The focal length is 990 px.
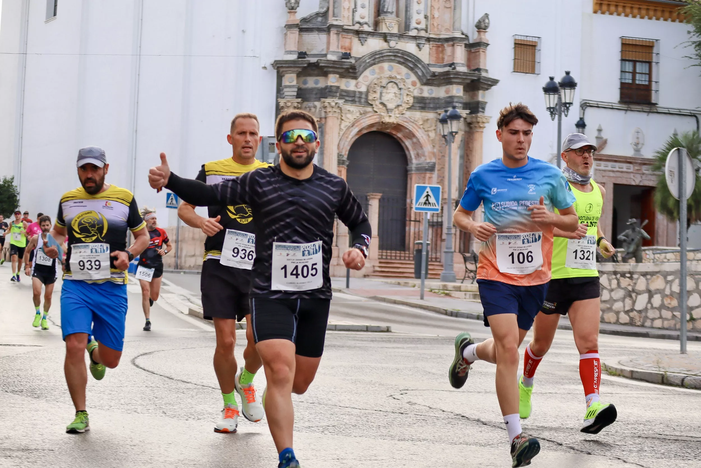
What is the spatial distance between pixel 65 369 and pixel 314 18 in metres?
28.5

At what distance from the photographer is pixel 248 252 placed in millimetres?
6629

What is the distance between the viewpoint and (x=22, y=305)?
1817 centimetres

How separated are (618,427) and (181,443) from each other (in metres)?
3.06

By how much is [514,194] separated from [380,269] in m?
26.2

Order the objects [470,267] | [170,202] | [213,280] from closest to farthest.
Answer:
[213,280] < [170,202] < [470,267]

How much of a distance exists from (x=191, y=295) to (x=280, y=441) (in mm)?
17871

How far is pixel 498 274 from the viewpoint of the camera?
6109mm

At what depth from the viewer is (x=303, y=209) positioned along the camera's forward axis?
5312 mm

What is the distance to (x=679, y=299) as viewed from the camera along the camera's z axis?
56.6ft

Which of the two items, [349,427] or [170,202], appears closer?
[349,427]

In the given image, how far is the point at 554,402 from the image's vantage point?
8.12m

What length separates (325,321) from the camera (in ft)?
17.8

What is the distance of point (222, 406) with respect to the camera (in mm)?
7434

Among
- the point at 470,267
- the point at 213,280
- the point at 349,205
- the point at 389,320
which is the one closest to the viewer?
the point at 349,205

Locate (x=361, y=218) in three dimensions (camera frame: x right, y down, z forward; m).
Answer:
(0.06, -0.09, 5.71)

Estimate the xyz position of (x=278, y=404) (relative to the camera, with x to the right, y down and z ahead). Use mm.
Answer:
(-359, 848, 4906)

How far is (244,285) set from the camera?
21.6 ft

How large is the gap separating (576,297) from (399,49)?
27313 mm

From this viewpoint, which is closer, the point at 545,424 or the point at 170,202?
the point at 545,424

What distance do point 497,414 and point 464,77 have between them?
27.7 metres

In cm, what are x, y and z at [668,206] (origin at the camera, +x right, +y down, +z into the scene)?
(1019, -88, 3167)

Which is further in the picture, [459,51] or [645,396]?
[459,51]
